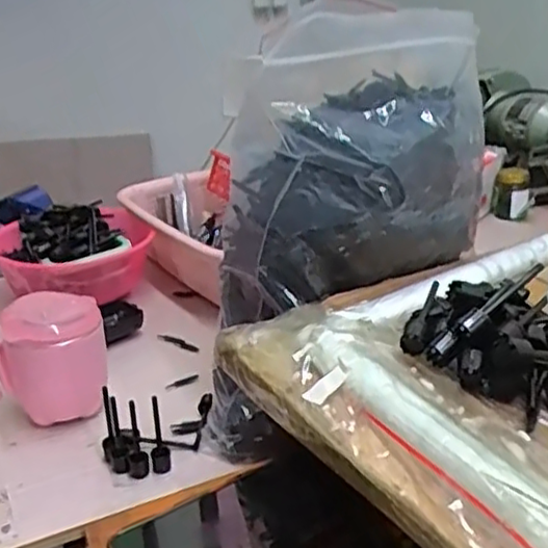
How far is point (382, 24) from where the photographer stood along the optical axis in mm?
473

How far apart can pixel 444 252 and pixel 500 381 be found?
7.03 inches

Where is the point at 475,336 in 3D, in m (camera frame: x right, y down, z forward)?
(0.103, 0.032, 0.355)

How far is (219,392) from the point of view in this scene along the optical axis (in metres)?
0.537

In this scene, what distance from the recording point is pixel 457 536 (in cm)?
26.9

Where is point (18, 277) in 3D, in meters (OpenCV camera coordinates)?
(-0.272, 0.003, 0.731)

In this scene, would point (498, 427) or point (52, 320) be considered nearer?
point (498, 427)

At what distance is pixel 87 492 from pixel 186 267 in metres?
0.319

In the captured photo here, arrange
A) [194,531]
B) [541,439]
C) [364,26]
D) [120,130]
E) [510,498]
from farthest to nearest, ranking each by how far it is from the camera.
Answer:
[120,130] → [194,531] → [364,26] → [541,439] → [510,498]

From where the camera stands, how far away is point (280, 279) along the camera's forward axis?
0.501 m

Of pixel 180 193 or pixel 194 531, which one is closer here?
pixel 194 531

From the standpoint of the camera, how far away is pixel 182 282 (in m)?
0.790

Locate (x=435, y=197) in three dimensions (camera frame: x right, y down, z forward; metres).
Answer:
(0.111, -0.053, 0.476)

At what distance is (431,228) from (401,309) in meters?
0.099

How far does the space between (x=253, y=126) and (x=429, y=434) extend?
0.858ft

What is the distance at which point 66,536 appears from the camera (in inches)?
18.71

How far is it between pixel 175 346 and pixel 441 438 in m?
0.431

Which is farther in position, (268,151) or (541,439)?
(268,151)

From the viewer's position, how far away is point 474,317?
14.04 inches

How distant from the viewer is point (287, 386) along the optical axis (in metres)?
0.367

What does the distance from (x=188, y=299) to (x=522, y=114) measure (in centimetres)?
60.3

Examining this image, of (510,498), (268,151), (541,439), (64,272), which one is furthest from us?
(64,272)

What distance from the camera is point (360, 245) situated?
472 mm
